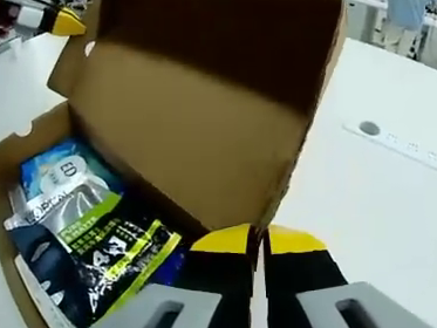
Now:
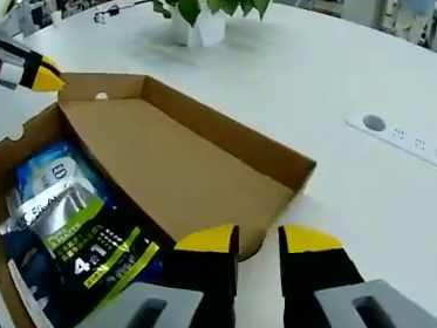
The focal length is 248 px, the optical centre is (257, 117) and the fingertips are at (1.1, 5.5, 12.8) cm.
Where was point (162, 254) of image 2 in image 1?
[184, 246]
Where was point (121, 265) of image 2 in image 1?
[144, 256]
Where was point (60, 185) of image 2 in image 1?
[70, 182]
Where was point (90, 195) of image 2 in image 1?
[105, 190]
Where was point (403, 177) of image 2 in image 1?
[398, 176]
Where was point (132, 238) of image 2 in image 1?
[153, 230]
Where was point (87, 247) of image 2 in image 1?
[105, 240]
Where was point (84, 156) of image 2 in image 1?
[96, 153]
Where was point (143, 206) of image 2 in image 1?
[165, 191]
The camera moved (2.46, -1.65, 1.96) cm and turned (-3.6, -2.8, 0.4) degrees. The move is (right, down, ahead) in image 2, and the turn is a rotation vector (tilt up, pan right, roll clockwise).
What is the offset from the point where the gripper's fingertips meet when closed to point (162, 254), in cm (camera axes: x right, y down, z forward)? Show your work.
In image 1: (184, 246)
Lens distortion: too large to triangulate
Depth by eye ≈ 15.4 cm
Right of the camera ≈ -7.1 cm
Down from the camera ≈ 10.2 cm
From the fingertips = (right, down, depth) - fingertips = (-7.1, 10.2, 15.4) - (1.1, 5.5, 12.8) = (-8.2, 4.7, 2.6) cm
Between the fingers? no
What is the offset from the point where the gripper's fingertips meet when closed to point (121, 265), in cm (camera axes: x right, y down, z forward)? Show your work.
In image 1: (144, 256)
Lens distortion: too large to triangulate
Depth by eye ≈ 13.8 cm
Right of the camera ≈ -10.0 cm
Down from the camera ≈ 10.9 cm
From the fingertips = (right, down, depth) - fingertips = (-10.0, 10.9, 13.8) - (1.1, 5.5, 12.8) = (-11.1, 5.4, 1.0) cm
Between the fingers? no
